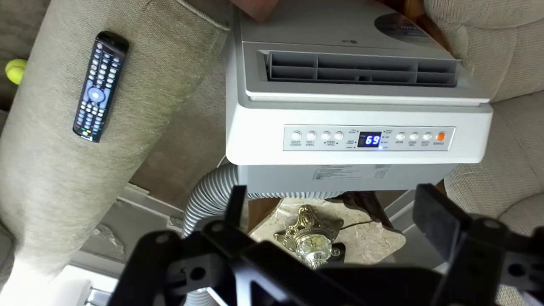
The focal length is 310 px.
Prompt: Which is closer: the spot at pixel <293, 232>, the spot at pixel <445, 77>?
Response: The spot at pixel <445, 77>.

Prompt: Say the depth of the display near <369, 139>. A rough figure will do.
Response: 546 mm.

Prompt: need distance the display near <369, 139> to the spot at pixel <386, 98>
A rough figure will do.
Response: 75 mm.

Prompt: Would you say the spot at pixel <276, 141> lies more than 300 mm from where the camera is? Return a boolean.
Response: True

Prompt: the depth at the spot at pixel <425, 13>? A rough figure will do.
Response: 837 mm.

